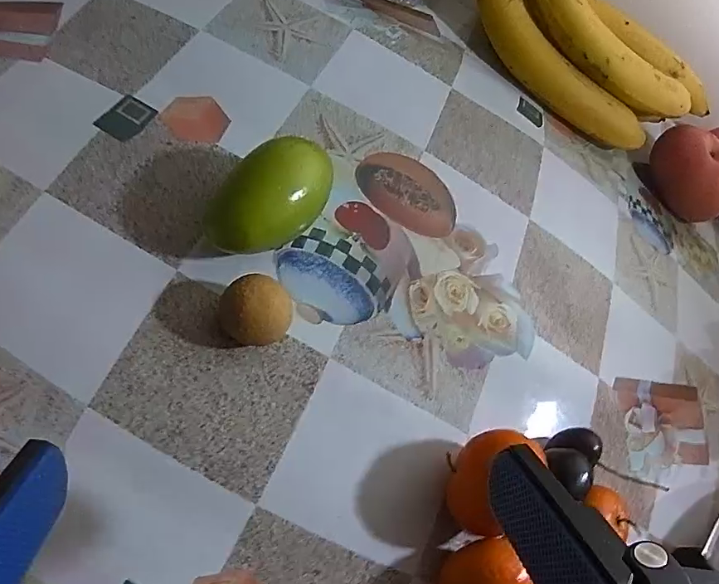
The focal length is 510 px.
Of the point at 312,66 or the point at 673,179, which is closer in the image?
the point at 312,66

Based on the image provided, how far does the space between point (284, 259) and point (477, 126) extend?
0.483ft

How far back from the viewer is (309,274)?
202 mm

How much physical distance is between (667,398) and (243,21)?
0.32 m

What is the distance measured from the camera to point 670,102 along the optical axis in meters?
0.30

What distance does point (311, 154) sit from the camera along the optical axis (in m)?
0.18

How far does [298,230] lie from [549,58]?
0.23 meters

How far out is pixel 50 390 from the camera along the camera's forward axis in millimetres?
146

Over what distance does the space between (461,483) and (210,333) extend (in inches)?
4.11

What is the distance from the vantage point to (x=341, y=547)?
16.3 centimetres

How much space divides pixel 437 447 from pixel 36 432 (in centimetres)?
14.8

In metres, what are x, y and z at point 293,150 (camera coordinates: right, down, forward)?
(-0.023, -0.052, 0.180)

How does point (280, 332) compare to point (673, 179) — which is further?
point (673, 179)

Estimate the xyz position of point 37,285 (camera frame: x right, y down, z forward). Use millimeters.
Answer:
(-115, -2, 158)

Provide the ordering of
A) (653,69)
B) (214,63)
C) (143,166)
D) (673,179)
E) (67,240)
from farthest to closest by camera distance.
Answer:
(673,179) → (653,69) → (214,63) → (143,166) → (67,240)

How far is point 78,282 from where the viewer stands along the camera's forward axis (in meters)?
0.16

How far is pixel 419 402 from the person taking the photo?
198mm

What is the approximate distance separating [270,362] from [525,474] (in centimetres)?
10.7

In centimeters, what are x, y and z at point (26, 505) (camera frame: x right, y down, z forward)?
(-6.3, 4.2, 7.7)

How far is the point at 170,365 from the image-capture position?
16.6 centimetres

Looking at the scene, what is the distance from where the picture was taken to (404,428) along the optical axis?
19.1 centimetres

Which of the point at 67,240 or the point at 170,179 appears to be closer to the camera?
the point at 67,240

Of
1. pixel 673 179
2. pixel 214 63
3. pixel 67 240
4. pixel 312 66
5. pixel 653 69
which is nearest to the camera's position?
pixel 67 240
